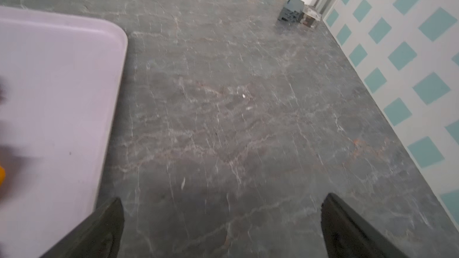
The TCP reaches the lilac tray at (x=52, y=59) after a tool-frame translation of 16 centimeters left, 4 centimeters up and 12 centimeters forward.
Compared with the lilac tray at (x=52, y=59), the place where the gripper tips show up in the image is lower.
